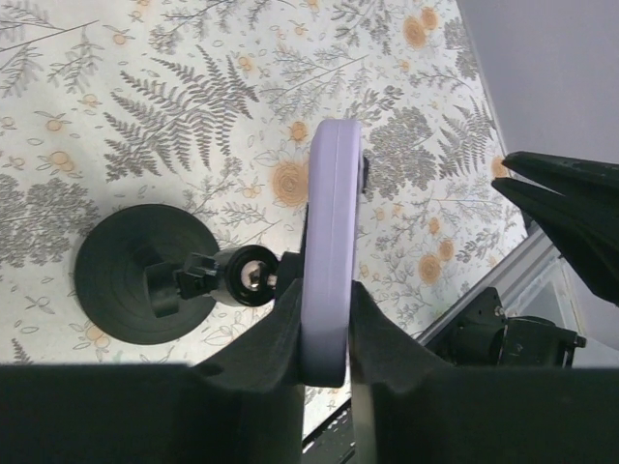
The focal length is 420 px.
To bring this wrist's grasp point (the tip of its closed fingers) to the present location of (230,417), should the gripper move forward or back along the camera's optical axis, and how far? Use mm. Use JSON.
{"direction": "back", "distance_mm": 103}

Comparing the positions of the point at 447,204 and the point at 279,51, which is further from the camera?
the point at 447,204

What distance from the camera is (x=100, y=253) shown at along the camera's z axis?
0.317 m

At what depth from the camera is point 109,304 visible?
320 millimetres

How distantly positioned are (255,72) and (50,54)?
16.6 centimetres

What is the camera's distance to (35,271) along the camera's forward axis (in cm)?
30.6

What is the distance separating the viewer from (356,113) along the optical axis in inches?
18.47

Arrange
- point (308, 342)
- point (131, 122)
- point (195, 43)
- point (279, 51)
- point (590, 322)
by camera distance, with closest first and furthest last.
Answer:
1. point (308, 342)
2. point (131, 122)
3. point (195, 43)
4. point (279, 51)
5. point (590, 322)

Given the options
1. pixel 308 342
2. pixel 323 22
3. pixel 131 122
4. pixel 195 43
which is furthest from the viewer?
pixel 323 22

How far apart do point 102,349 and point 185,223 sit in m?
0.115

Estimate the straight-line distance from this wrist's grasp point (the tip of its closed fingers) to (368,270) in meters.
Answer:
0.325

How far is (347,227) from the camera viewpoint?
10.8 cm

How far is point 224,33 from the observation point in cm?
39.0

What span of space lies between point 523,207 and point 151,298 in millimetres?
254

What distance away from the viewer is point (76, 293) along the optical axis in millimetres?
312

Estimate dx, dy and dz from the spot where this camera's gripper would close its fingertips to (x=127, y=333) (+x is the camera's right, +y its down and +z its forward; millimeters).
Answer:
(-148, 59, 180)

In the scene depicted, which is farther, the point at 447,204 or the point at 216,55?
the point at 447,204

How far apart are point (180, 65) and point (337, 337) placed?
1.100 ft

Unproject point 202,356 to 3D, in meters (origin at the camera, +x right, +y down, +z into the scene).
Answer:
(-0.092, 0.108, 0.365)

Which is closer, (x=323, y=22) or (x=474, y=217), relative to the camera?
(x=323, y=22)

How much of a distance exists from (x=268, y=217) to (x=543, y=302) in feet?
1.694

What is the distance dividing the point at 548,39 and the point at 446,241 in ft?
1.107

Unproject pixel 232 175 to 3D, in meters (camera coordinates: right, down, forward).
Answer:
(-0.070, -0.052, 0.388)

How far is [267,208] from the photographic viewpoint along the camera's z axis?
0.405 metres

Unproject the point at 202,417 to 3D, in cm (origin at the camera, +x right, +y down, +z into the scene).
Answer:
(-0.9, 1.6, 3.7)

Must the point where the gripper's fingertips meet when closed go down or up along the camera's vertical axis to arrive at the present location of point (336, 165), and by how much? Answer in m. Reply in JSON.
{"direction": "up", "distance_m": 0.038}

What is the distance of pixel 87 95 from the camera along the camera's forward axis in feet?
1.079
